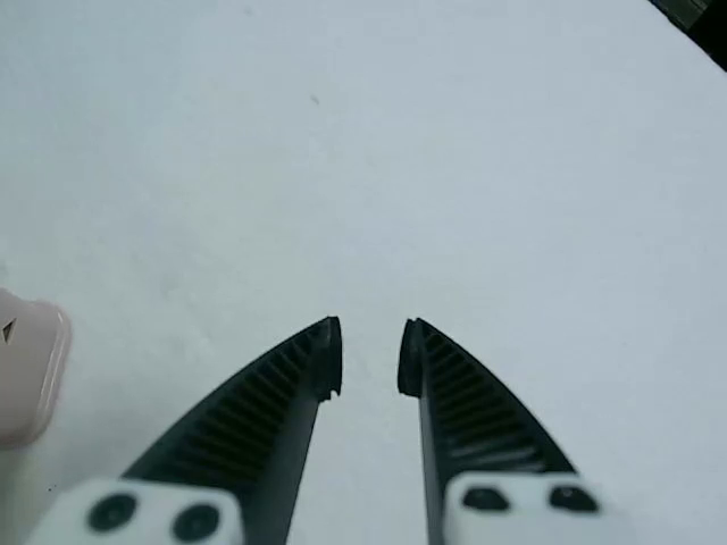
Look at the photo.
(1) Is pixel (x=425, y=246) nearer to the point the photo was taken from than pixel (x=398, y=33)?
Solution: Yes
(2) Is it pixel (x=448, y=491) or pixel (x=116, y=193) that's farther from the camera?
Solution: Pixel (x=116, y=193)
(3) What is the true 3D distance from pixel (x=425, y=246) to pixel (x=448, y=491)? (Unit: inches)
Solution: 9.2 inches
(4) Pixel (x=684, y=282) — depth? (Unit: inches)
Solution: 12.2 inches
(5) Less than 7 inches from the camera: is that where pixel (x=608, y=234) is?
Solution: No
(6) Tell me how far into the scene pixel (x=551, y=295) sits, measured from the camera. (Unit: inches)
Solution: 11.9 inches
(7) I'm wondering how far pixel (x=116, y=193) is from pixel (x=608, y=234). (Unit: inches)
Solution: 11.7 inches
